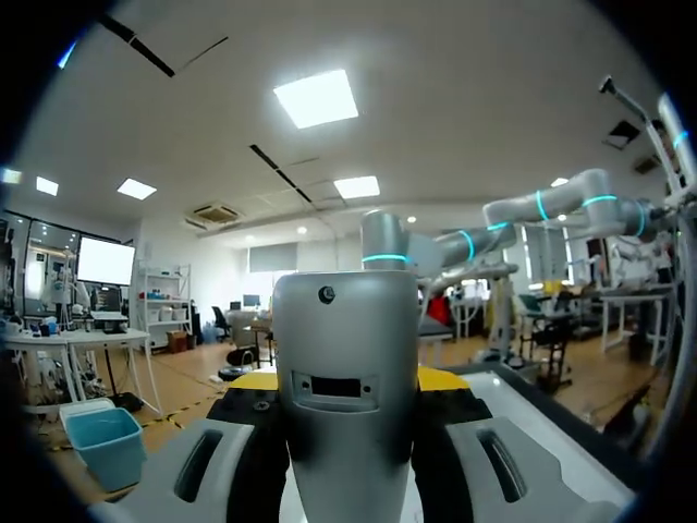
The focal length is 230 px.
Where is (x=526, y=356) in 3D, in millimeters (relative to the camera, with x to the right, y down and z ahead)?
(2045, 1034, 2031)

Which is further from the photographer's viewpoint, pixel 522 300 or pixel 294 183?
pixel 294 183

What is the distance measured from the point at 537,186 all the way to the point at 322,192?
3.726 metres

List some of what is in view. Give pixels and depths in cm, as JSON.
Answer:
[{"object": "probe", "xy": [345, 403], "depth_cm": 6.5}]

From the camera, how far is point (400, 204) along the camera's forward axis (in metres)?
3.833

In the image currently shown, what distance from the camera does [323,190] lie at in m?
3.395

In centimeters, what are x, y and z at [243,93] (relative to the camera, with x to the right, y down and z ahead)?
(-90.9, -145.1, 131.6)

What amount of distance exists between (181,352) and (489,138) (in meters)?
5.705

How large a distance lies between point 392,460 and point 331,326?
5.9 cm

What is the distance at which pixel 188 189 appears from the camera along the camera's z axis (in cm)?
261.0

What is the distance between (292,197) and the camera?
11.648 ft

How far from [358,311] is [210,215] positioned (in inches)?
181.18

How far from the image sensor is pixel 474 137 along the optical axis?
6.641ft

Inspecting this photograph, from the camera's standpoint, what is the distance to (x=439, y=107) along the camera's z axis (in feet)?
5.377

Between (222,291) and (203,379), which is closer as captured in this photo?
(203,379)

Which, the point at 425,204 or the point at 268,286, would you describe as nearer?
the point at 425,204

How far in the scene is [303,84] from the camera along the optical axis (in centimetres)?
131.0

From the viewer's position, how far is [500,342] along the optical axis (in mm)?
1876
